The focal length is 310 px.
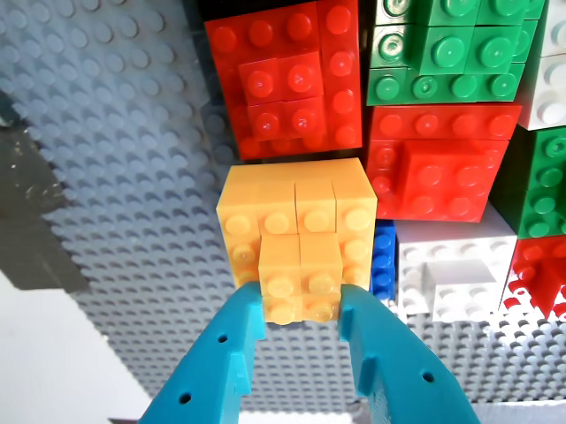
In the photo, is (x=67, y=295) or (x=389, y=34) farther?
(x=67, y=295)

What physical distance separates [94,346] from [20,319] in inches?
1.62

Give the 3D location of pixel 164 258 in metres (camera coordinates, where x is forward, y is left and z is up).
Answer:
(0.128, 0.051, -0.020)

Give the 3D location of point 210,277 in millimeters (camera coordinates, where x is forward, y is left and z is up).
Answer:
(133, 32, -29)

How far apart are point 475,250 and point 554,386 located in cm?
13.3

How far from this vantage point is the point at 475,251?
3.37 inches

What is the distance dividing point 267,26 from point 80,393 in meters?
0.259

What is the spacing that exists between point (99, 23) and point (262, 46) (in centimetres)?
5.1

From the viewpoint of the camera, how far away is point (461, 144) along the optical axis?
0.068 m

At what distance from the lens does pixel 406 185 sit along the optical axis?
6.9 cm

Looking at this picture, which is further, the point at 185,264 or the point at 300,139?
the point at 185,264

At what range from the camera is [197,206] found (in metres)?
0.111

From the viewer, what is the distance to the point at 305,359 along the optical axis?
0.160 metres

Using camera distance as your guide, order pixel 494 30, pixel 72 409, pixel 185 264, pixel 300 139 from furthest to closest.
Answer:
pixel 72 409 → pixel 185 264 → pixel 300 139 → pixel 494 30

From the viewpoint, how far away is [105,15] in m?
0.081

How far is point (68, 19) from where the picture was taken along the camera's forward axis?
8.2 centimetres

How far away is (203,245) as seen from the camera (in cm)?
12.3

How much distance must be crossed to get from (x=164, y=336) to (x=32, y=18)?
14.1 cm

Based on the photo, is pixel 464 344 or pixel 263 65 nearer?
pixel 263 65

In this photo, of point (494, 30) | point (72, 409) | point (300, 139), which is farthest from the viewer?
point (72, 409)

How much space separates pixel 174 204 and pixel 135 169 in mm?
17

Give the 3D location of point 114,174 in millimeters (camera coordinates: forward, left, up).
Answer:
(108, 59, 12)

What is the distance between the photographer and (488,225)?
0.089m
